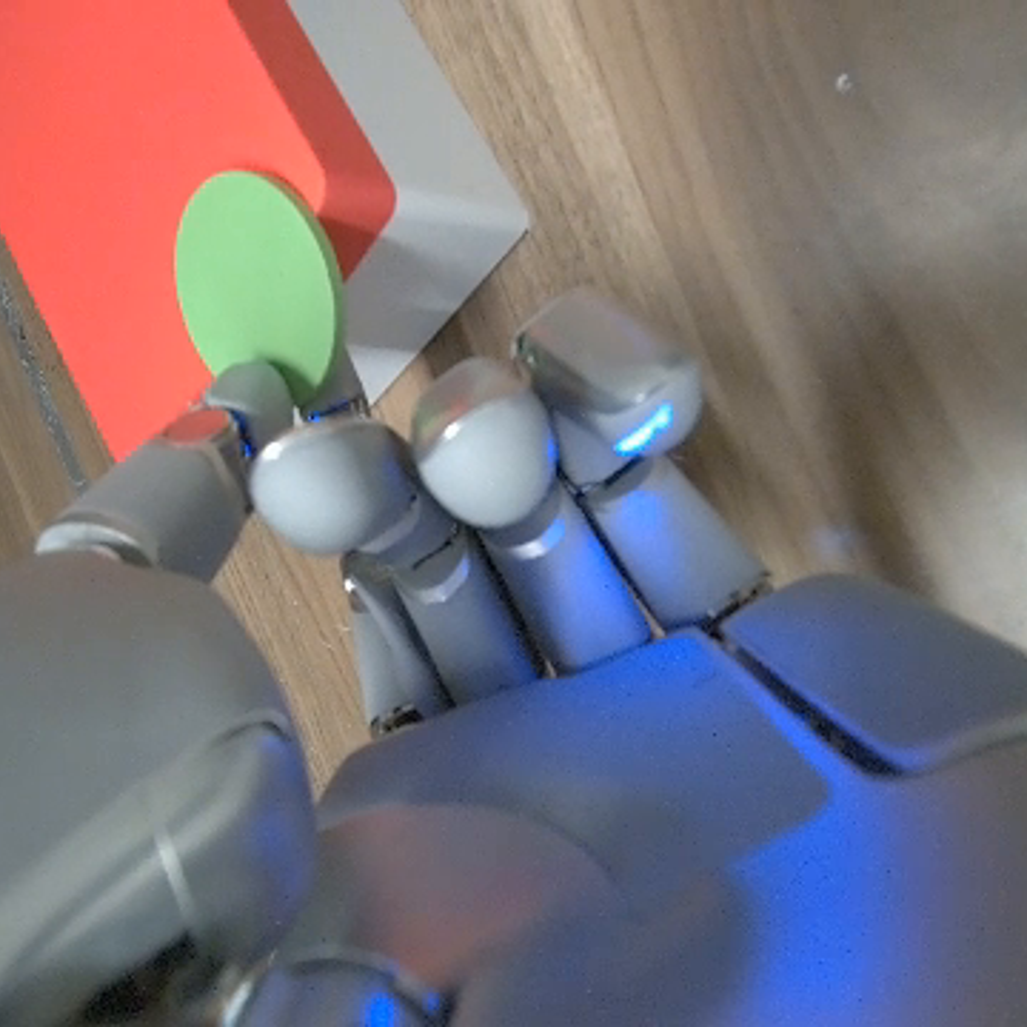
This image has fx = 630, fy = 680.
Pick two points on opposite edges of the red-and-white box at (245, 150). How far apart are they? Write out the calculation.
Real size ~ 14.2 cm
Edges: (19, 264), (432, 57)
Size in the image = sqrt((432 - 19)**2 + (264 - 57)**2) = 462 px
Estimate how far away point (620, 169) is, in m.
0.16
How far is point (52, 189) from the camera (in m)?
0.18
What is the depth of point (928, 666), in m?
0.07
